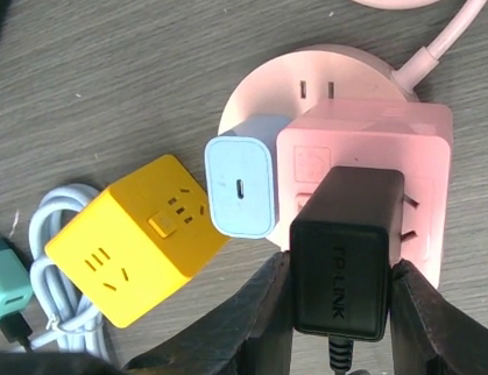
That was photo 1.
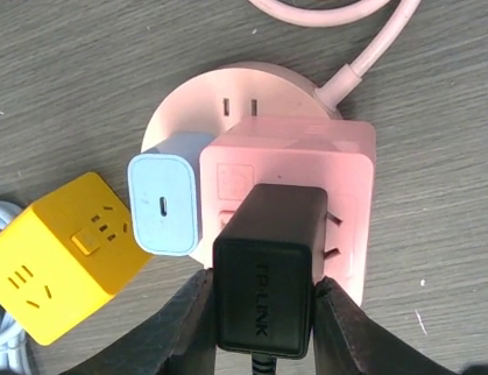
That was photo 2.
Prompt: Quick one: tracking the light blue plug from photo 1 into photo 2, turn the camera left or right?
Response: Left

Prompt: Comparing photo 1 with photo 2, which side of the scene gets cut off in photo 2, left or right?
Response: Left

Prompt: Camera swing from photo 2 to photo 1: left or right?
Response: Left

